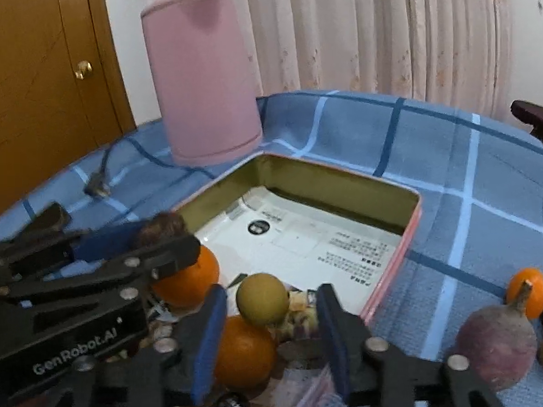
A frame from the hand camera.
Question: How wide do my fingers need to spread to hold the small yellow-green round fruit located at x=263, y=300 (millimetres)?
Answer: Something like 23 millimetres.

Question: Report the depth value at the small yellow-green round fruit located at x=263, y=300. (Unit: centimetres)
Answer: 11.3 centimetres or so.

